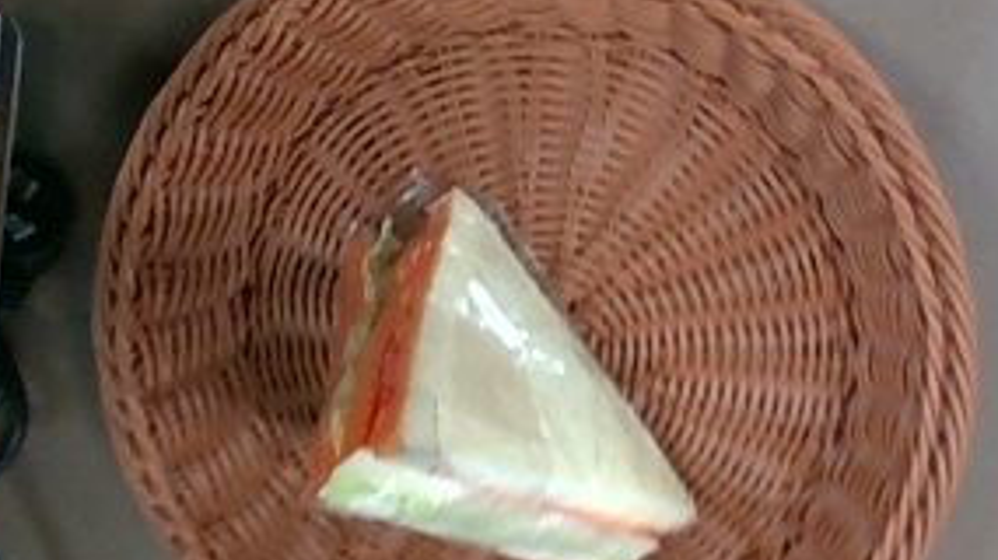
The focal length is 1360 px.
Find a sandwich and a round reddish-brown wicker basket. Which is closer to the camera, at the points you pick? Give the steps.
Sandwich: pixel (499, 407), depth ≈ 40.4 cm
Round reddish-brown wicker basket: pixel (800, 211), depth ≈ 46.1 cm
Comparison: 40.4 < 46.1
Closer to the camera: sandwich
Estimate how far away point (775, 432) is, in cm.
48.1
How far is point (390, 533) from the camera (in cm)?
51.1
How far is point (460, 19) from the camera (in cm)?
44.6
